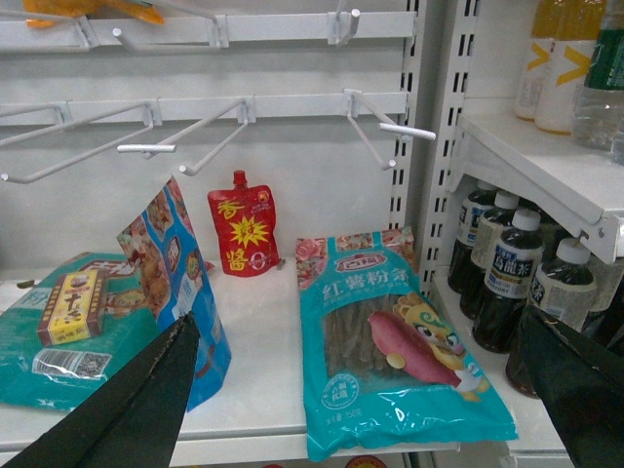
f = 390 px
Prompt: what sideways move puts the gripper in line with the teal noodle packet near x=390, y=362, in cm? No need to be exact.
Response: Right by 7 cm

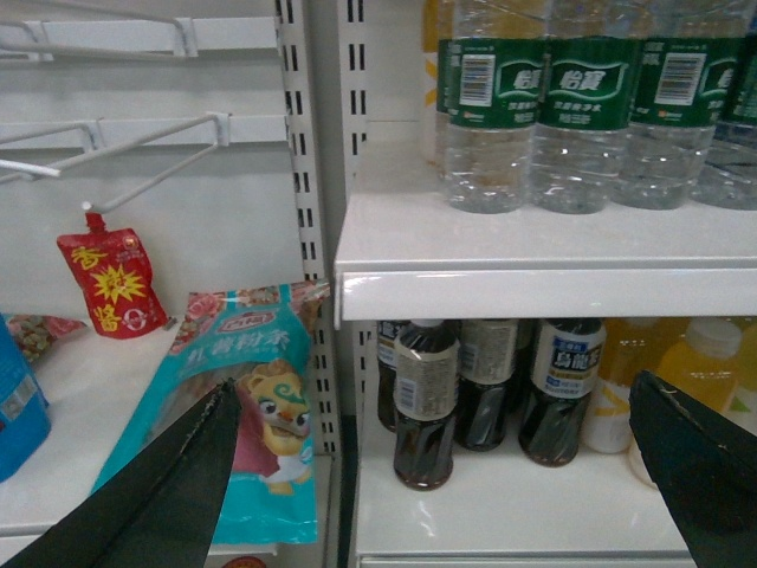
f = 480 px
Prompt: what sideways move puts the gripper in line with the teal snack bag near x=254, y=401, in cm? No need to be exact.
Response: Left by 14 cm

